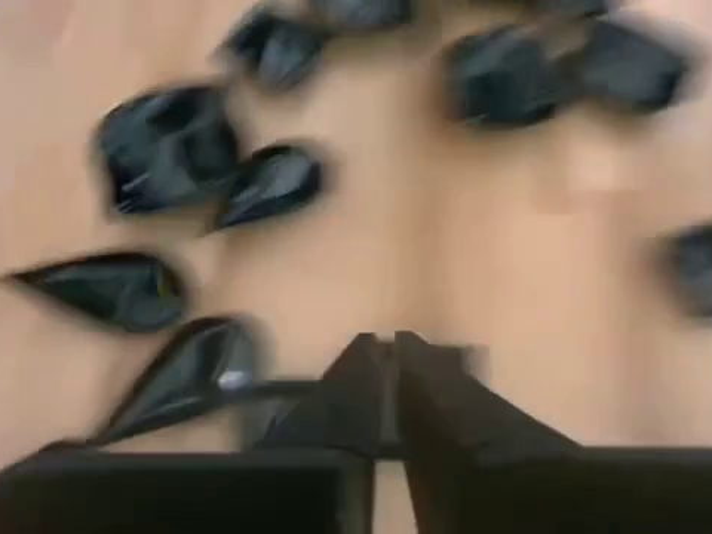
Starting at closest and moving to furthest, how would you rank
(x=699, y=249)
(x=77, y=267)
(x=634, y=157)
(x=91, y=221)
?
(x=77, y=267) → (x=91, y=221) → (x=699, y=249) → (x=634, y=157)

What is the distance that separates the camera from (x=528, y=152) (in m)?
0.339

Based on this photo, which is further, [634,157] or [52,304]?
[634,157]

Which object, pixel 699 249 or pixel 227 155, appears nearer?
pixel 227 155

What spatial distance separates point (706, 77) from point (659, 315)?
0.218m

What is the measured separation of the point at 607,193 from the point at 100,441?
1.117 feet

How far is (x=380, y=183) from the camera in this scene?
0.315 meters

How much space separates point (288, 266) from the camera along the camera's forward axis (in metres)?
0.286

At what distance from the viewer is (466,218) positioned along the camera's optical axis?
0.313 meters

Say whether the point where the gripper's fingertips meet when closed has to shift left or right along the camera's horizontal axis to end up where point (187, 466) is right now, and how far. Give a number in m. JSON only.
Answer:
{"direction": "left", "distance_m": 0.020}

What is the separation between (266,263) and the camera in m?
0.285

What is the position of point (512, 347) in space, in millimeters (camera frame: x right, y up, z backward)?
(92, -48, -284)

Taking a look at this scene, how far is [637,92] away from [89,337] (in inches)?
15.46

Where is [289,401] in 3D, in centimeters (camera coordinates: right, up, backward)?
(-3.5, -7.1, -25.2)

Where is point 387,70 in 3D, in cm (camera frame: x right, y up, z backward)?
(2.3, 14.4, -35.2)

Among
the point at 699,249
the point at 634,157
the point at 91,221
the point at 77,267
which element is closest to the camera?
the point at 77,267

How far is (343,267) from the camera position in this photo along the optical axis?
290 mm

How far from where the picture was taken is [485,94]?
32.3cm

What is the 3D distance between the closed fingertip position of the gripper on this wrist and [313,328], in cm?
16.9

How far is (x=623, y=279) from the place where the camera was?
31.1cm

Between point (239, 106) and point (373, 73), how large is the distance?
0.100 meters

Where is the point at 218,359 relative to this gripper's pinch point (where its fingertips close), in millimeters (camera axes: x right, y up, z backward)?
(-80, -30, -144)

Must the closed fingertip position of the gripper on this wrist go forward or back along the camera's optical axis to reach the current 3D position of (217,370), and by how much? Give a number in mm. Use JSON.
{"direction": "forward", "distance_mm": 141}

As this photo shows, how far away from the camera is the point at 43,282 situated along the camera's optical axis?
0.244 m

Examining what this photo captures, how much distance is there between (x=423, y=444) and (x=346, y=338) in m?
0.193

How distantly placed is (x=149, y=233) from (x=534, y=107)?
0.262 m

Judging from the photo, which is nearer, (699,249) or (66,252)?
(66,252)
